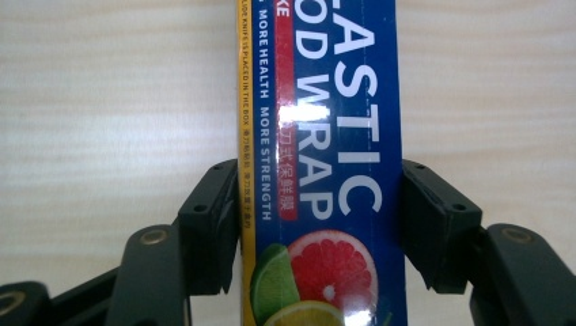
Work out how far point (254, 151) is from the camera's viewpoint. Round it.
around 8 centimetres

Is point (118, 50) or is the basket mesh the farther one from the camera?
no basket mesh visible

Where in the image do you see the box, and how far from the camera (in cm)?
(340, 136), 9 centimetres

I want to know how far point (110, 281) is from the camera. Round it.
around 6 centimetres

